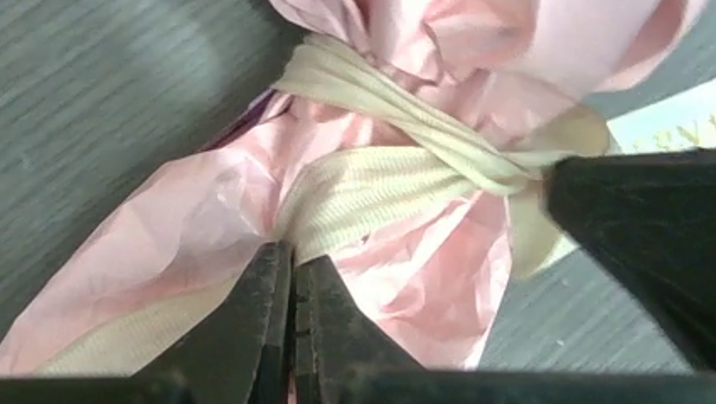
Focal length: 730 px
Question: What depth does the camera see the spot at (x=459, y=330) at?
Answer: The depth is 160 mm.

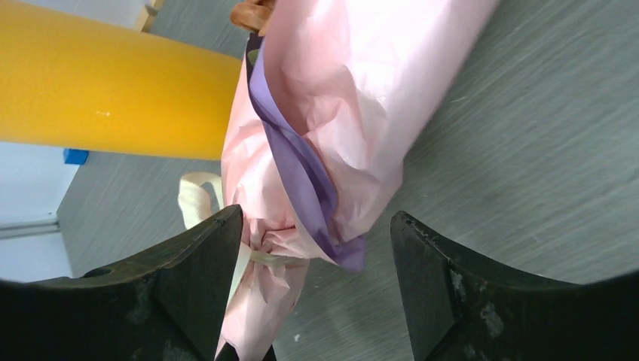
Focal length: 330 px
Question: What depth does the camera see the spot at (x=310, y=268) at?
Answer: The depth is 342 mm.

